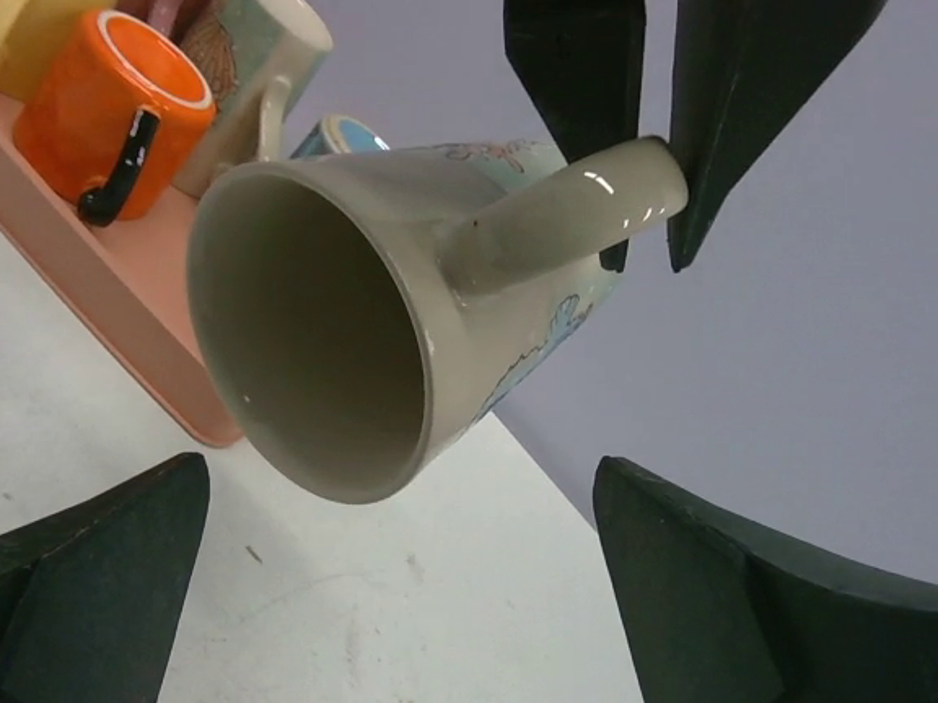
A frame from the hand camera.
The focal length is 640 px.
1. Imagine looking back at the camera from the far side of the scene. Would the cream mug at [375, 293] be on your right or left compared to the black handle? Format: JSON
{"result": "left"}
2. If you removed whichever of the cream mug at [375, 293] or the orange mug at [121, 106] is further right in the image, which would remain? Format: JSON
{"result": "the orange mug"}
3. If this were one lens of a stereo pair, which would show the smaller disparity between left and right images: the cream mug at [375, 293] or the black handle? Format: JSON
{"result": "the black handle"}
4. If this picture were projected onto a translucent screen, which side would the orange mug at [121, 106] be on for someone watching from behind it: right or left? Format: JSON
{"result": "right"}
5. If the black handle and the cream mug at [375, 293] swapped places, would the black handle look smaller to the camera afterward? Format: JSON
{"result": "no"}
